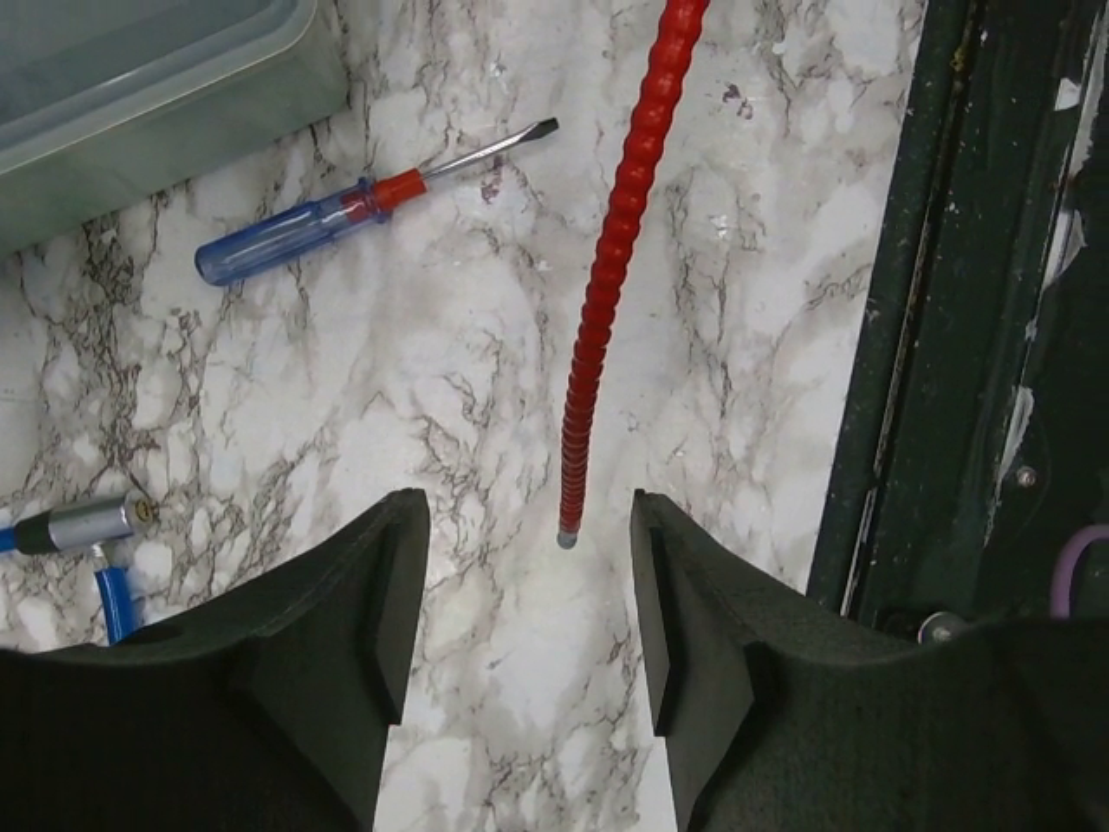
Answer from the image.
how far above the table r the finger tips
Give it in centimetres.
21.8
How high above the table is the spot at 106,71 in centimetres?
12.3
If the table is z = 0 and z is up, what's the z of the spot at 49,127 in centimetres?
11.6
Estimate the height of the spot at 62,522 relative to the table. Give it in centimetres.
2.2
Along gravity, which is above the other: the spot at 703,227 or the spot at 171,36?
spot at 171,36
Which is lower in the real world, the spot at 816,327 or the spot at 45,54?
spot at 816,327
